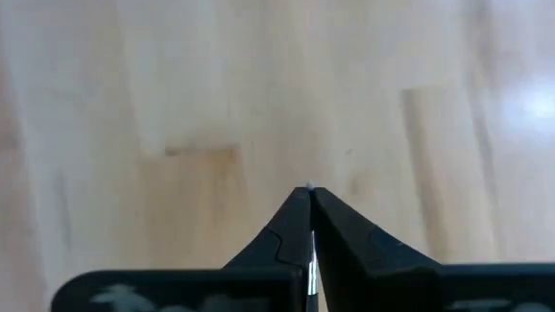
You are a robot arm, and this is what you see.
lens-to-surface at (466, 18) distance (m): 0.165
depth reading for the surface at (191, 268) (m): 0.139
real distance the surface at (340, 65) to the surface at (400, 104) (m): 0.037
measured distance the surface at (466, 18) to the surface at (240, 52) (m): 0.125
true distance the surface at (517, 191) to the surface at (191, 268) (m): 0.176
